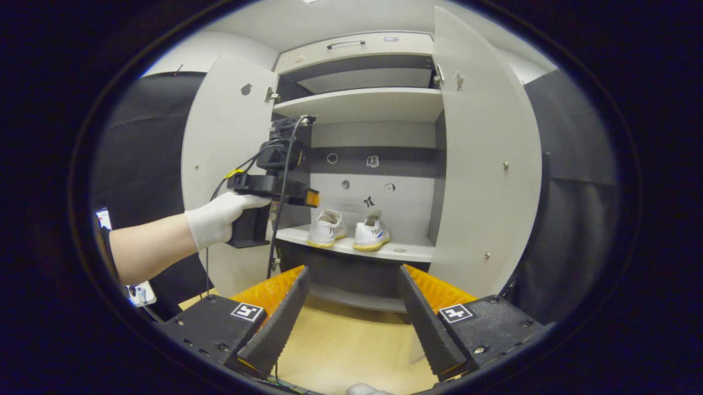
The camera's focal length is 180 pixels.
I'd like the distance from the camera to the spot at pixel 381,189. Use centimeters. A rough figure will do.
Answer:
About 64 centimeters.
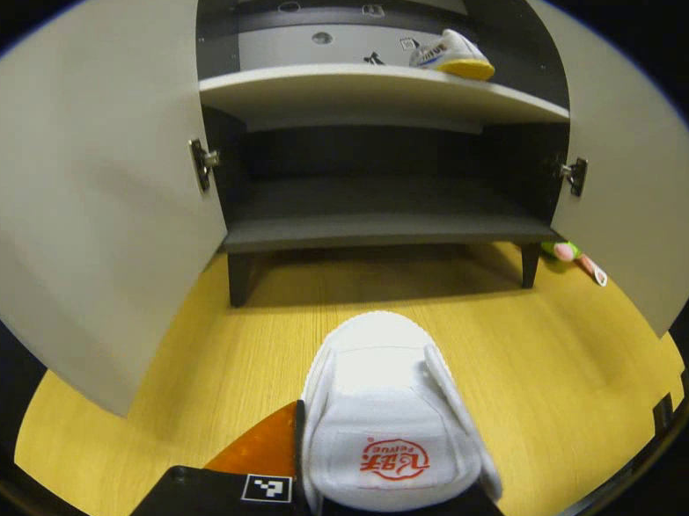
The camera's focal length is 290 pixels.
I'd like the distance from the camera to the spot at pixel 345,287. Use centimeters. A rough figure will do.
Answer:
About 42 centimeters.
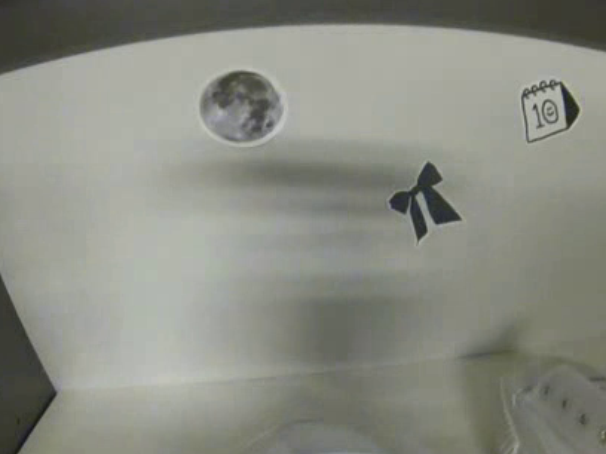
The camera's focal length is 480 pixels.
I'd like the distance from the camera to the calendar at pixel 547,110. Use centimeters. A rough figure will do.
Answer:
About 26 centimeters.
